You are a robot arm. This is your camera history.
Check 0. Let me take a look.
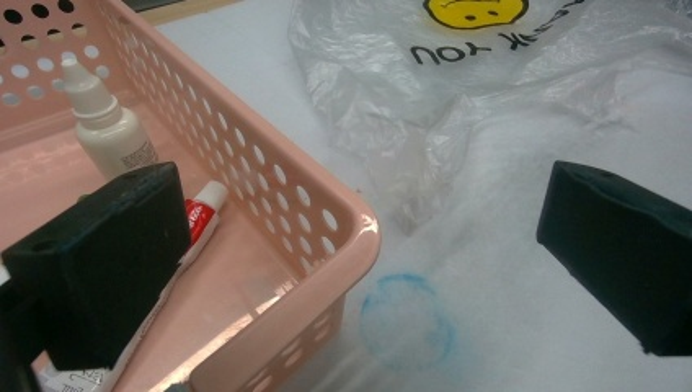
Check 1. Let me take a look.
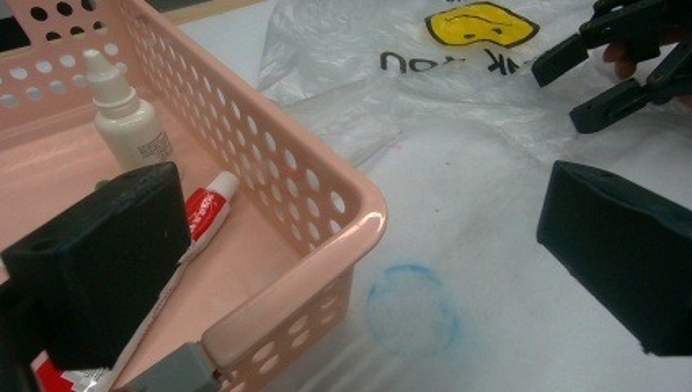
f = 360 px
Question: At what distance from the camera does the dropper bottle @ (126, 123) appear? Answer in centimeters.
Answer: 18.5 cm

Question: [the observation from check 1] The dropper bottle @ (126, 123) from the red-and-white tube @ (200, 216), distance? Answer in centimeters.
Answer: 6.2 cm

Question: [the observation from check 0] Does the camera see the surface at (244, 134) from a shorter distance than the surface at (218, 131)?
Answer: Yes

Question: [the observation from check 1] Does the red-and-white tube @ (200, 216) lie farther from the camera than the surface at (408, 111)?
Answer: No

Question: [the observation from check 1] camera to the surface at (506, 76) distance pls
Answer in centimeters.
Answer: 31.3 cm

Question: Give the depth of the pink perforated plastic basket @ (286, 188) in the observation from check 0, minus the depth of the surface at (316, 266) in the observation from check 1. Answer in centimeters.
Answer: 4.5 cm

